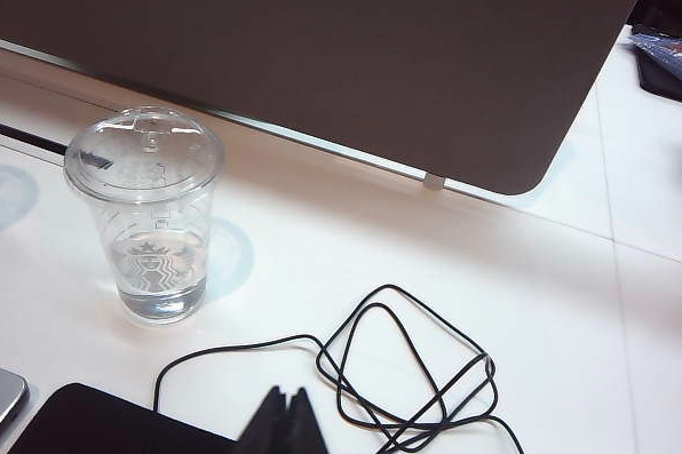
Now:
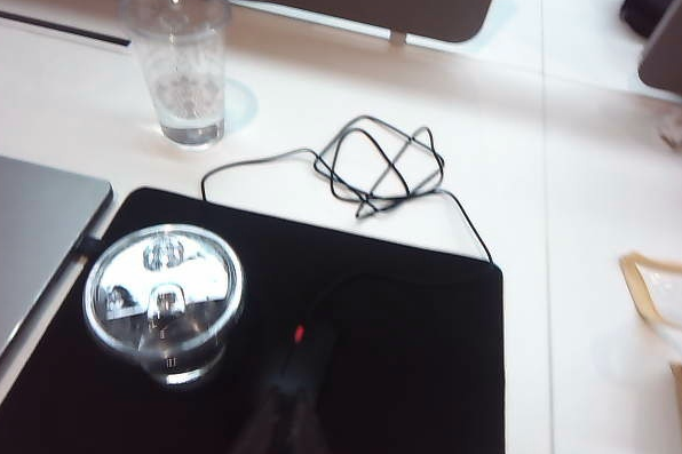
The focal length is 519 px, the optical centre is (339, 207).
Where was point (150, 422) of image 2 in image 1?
out of view
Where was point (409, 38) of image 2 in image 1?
[448, 182]
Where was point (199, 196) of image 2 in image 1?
[150, 402]
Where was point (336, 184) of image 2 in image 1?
[345, 395]
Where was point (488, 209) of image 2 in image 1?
[556, 452]
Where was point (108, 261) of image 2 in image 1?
out of view
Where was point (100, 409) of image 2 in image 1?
out of view
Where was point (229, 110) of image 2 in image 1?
[214, 265]
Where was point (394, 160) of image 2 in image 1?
[426, 360]
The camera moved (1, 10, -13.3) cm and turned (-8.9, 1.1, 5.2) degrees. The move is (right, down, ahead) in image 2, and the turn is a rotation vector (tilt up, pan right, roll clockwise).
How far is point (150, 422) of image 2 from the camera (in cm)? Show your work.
Match in image 1: out of view, so can't triangulate
Depth by eye ≈ 37.3 cm
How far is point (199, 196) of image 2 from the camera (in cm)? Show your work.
Match in image 1: (150, 402)
Lens distortion: small
With the camera's turn undone = (150, 402) rotated by (8.9, -1.1, -5.2) degrees = (162, 331)
Parallax in y = 331 - 196 = 135 px
Pixels from centre = 331 - 207 = 124 px
Depth = (focal length * move down - pixels from centre * move ahead) / parallax = (519 * 10 - 124 * (-13.3)) / 135 = (5190 - (-1649.2)) / 135 = 6839.2 / 135 = 50.7 cm
